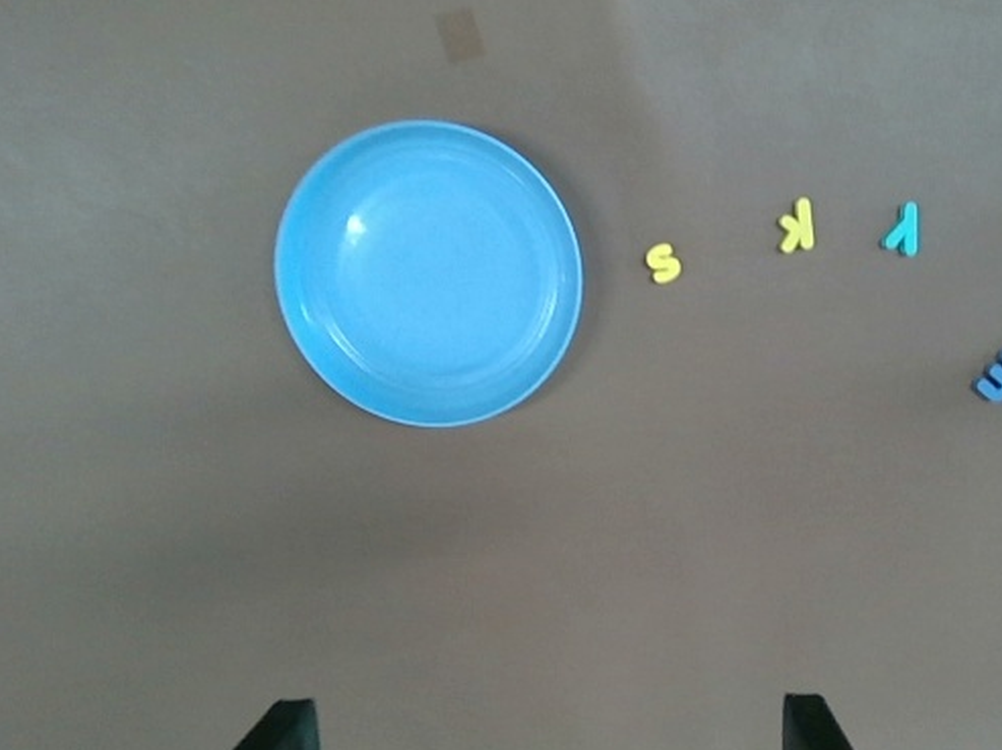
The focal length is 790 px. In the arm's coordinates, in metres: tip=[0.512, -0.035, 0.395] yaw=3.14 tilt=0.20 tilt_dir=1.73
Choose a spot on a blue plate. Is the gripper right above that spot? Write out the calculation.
Blue plate: at (427, 251)
Spot straight below the gripper: (568, 347)
Error right in the image: about -0.093 m
Error up in the image: about 0.063 m
Image right, in the arm's axes = (cos(yaw), sin(yaw)) = (cos(3.14), sin(3.14)) = (-1.000, 0.002)
Image up, in the arm's axes = (-sin(yaw), cos(yaw)) = (-0.002, -1.000)
Move = error right * image right + error up * image up = -0.093 * (-1.000, 0.002) + 0.063 * (-0.002, -1.000) = (0.093, -0.063) m
Goal = tip + move = (0.512, -0.035) + (0.093, -0.063) = (0.605, -0.098) m
Distance to move = sqrt(0.093^2 + (-0.063)^2) = 0.112 m
Lined up (within 0.02 m)? 0.112 >= 0.02, so no
